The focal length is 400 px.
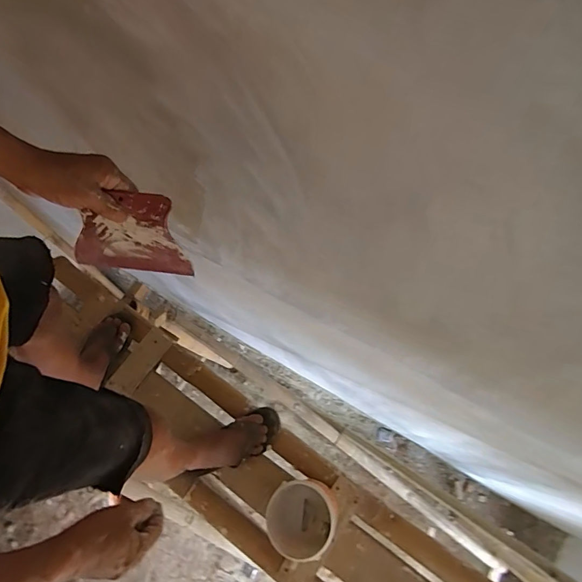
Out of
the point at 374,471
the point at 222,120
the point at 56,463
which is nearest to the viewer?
the point at 56,463

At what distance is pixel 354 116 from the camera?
1.393ft

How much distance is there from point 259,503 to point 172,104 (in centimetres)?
95.4

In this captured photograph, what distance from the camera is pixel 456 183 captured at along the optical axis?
42.8 cm

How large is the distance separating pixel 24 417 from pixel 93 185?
283 mm

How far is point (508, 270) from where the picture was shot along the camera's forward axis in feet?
1.695

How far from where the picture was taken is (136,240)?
0.557m

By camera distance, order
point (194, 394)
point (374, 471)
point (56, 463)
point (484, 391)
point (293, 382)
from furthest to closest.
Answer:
point (293, 382) → point (374, 471) → point (194, 394) → point (484, 391) → point (56, 463)

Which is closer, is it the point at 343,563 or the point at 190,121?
the point at 190,121

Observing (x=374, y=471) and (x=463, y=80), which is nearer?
(x=463, y=80)

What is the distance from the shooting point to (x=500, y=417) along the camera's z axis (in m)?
1.102

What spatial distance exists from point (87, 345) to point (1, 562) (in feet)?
2.776

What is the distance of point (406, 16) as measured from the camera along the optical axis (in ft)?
0.986

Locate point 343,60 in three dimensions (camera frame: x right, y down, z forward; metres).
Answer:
(0.049, -0.215, 0.370)

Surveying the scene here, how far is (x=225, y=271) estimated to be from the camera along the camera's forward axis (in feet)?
4.342

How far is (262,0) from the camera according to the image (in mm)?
359

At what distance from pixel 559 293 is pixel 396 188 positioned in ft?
0.809

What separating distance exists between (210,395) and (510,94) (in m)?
1.023

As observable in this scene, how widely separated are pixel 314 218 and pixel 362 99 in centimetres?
28.4

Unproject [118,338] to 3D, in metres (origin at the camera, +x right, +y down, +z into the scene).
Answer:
(-0.494, 0.135, 1.165)

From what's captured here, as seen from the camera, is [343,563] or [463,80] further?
[343,563]

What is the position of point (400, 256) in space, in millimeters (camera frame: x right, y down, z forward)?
(171, -55, 629)

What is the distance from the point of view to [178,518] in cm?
147.6
